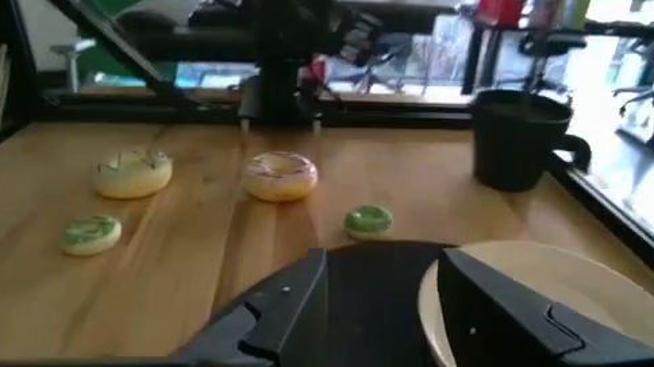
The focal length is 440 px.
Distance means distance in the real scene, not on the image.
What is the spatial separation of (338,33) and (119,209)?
0.998 feet

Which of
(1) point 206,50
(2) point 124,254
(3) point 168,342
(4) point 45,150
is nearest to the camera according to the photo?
(3) point 168,342

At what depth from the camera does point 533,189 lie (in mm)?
544

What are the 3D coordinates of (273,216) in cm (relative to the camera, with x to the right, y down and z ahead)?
(-5.5, 3.5, 46.5)

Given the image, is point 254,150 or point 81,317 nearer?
point 81,317

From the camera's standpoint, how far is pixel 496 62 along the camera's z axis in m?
2.62

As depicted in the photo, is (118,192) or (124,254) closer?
(124,254)

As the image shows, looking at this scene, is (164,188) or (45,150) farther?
(45,150)

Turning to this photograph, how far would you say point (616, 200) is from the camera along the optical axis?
0.50 m

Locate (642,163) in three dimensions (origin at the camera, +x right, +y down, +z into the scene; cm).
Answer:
(194.6, -12.2, 260.0)

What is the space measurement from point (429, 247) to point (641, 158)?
9.707 feet

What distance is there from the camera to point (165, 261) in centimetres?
39.4

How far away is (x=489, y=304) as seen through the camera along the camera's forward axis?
0.07m

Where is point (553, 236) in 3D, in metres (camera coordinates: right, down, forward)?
(0.240, 0.056, 0.451)

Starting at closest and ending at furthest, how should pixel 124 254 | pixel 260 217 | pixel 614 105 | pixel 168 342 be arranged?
pixel 168 342, pixel 124 254, pixel 260 217, pixel 614 105

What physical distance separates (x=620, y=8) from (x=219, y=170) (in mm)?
3664

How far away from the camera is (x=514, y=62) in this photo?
2.75 m

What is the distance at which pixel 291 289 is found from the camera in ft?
0.26

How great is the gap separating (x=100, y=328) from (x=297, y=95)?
1.463 feet

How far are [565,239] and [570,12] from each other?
7.561 ft

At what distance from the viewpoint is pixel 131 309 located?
0.34 meters

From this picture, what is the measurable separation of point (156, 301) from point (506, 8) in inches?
92.79

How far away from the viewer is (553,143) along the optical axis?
1.649 feet
